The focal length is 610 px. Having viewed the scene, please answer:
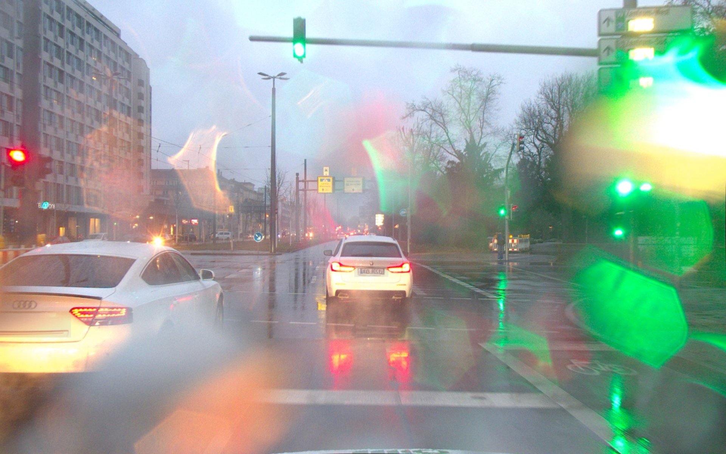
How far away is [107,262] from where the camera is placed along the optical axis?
5.06 metres

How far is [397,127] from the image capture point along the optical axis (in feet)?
213

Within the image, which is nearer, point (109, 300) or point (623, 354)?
point (109, 300)

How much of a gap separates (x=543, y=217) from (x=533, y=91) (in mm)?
2527

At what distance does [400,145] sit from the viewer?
213 feet

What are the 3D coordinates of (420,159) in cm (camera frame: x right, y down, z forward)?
(572, -672, 6769)

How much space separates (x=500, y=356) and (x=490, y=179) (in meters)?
53.7

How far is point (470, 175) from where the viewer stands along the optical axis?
195ft

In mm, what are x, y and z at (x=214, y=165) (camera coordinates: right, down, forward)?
(-11200, -3994, 44272)

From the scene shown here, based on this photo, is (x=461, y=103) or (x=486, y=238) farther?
(x=461, y=103)

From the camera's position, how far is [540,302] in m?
12.9

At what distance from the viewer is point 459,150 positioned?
2675 inches

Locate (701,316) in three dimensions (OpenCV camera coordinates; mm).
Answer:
(6267, 1679, 11517)

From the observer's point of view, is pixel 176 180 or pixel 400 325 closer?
pixel 400 325

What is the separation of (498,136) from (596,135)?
6.48ft

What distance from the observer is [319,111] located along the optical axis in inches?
2539

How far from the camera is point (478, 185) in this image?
58.4 m

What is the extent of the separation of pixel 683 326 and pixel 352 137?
56.1 metres

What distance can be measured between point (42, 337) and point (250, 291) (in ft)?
119

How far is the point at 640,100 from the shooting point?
12288 millimetres

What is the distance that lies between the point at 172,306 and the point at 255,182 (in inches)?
1385

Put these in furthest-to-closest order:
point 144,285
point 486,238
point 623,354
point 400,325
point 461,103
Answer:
1. point 461,103
2. point 486,238
3. point 400,325
4. point 623,354
5. point 144,285

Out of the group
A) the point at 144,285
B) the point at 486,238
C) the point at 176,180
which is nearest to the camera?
the point at 144,285
